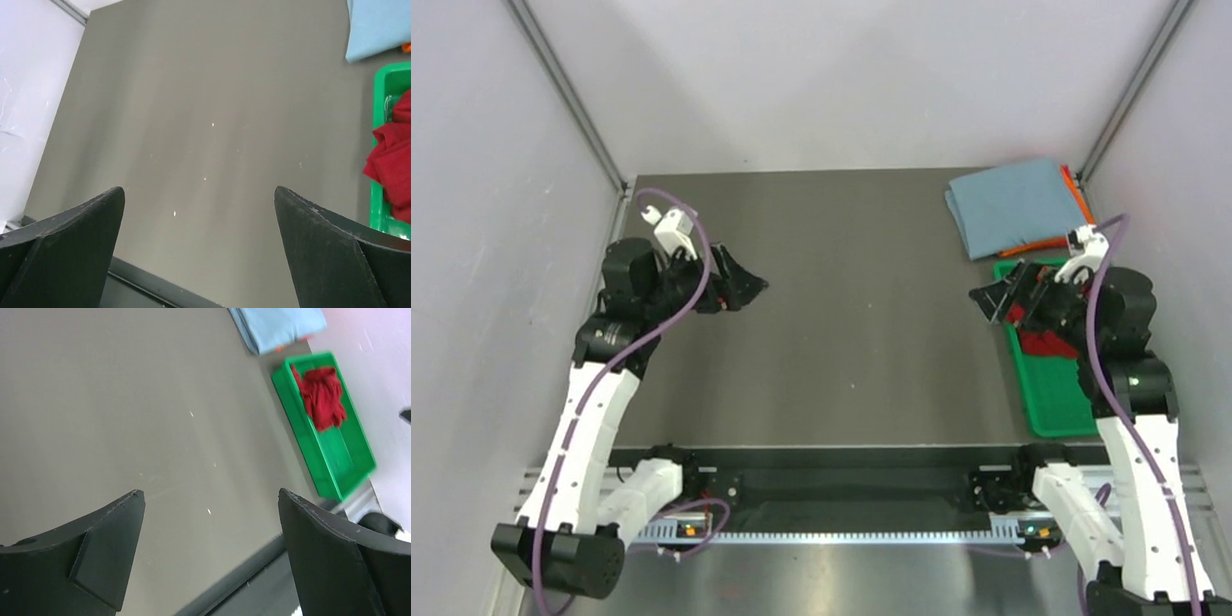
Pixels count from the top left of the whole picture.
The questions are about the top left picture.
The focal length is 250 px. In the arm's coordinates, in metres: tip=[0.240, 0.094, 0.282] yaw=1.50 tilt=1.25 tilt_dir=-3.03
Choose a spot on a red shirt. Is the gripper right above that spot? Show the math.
Red shirt: at (392, 160)
Going straight down, the gripper lands at: (289, 221)
Offset right in the image ~ 0.126 m
Offset up in the image ~ 0.049 m
Image right, in the arm's axes = (cos(yaw), sin(yaw)) = (cos(1.50), sin(1.50)) = (0.071, 0.997)
Image up, in the arm's axes = (-sin(yaw), cos(yaw)) = (-0.997, 0.071)
Move = offset right * image right + offset up * image up = 0.126 * (0.071, 0.997) + 0.049 * (-0.997, 0.071) = (-0.040, 0.129) m
New position = tip + move = (0.240, 0.094) + (-0.040, 0.129) = (0.200, 0.223) m
Length of the move = sqrt((-0.040)**2 + 0.129**2) = 0.135 m
Lined up (within 0.02 m)? 0.135 >= 0.02, so no
